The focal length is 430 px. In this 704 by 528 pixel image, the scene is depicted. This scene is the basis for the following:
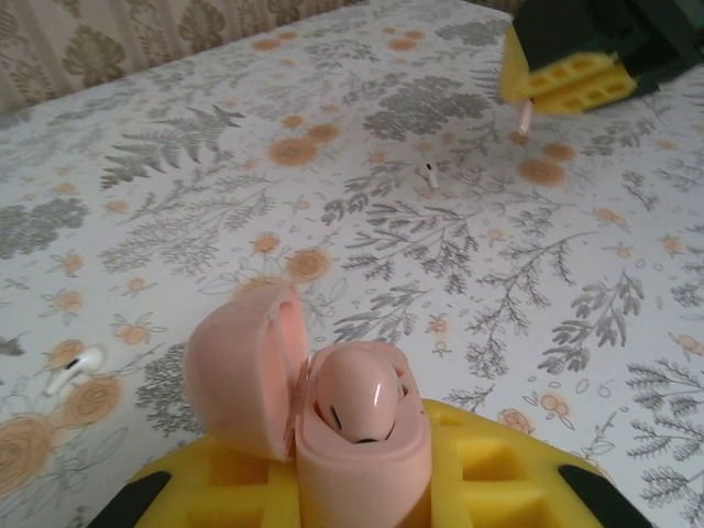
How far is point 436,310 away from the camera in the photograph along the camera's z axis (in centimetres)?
26.9

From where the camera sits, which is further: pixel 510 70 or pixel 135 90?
pixel 135 90

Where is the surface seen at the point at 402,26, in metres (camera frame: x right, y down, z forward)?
(0.067, -0.343, 0.614)

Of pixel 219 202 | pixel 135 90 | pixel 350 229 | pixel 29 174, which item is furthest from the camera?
pixel 135 90

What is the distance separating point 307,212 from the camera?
334 mm

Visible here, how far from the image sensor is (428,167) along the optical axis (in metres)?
0.357

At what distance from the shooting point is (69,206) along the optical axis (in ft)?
1.120

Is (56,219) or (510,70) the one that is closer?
(510,70)

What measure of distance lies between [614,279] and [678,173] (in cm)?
16.2

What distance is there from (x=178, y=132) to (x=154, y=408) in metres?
0.289

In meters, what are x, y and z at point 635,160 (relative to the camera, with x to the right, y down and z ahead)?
(0.251, -0.094, 0.381)

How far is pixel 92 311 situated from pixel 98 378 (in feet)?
0.169

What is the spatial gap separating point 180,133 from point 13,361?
0.252 m

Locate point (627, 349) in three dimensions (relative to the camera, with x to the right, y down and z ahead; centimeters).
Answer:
(15.9, 5.0, 24.9)

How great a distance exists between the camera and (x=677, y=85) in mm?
482

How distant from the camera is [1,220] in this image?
330 millimetres

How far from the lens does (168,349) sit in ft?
0.823

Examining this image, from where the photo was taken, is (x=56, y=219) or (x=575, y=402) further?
(x=56, y=219)

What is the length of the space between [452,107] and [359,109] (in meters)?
0.099

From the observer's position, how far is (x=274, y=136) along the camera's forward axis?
41.1 centimetres

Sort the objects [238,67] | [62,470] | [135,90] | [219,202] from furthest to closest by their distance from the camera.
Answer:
[238,67], [135,90], [219,202], [62,470]

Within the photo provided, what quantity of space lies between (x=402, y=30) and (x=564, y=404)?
55.6 cm

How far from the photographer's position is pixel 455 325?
0.261m
